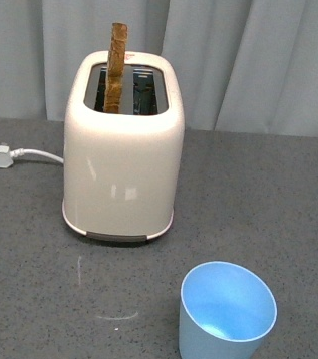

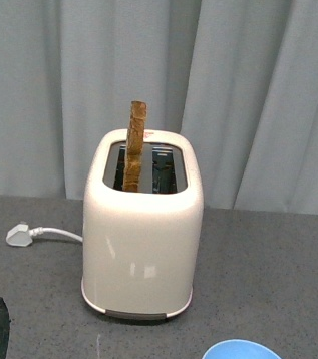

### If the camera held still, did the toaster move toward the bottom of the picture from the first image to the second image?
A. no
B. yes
B.

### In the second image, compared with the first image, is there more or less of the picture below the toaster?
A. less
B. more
A.

